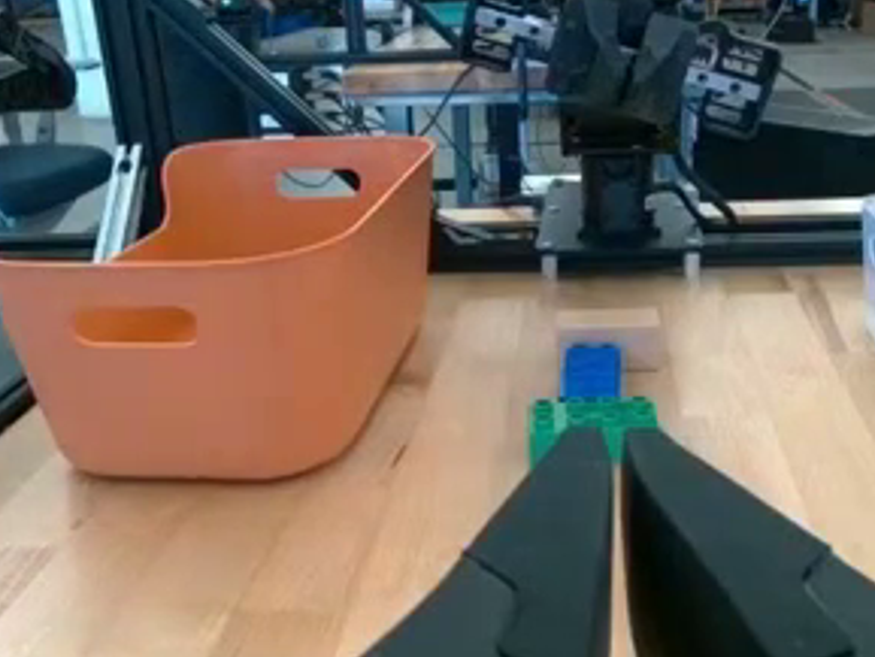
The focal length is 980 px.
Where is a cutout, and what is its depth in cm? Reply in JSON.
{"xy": [101, 325], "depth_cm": 44.6}
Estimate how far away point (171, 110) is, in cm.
74.0
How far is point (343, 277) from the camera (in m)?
0.45
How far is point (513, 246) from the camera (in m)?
0.76
